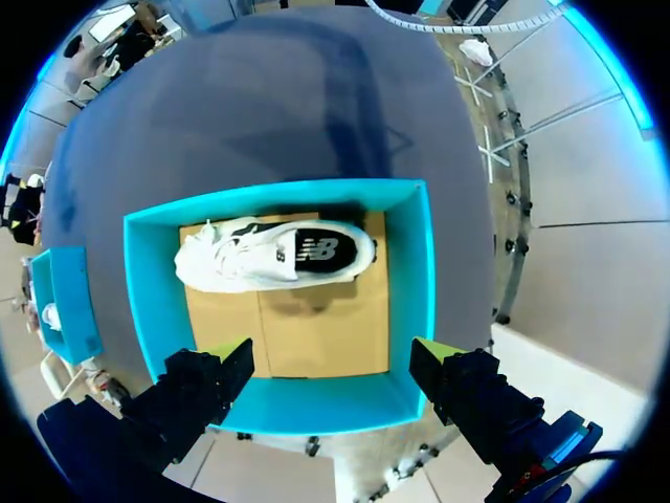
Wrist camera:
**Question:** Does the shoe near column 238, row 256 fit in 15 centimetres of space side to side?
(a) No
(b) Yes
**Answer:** b

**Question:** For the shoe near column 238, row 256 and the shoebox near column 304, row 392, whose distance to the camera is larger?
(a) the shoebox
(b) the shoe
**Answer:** a

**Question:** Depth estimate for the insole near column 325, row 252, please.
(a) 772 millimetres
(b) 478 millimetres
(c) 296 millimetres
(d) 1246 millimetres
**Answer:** c

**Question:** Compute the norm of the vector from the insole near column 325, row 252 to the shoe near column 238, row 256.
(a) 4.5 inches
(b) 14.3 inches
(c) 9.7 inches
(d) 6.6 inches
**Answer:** a

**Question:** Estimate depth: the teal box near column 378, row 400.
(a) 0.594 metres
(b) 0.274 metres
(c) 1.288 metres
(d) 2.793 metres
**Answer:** b

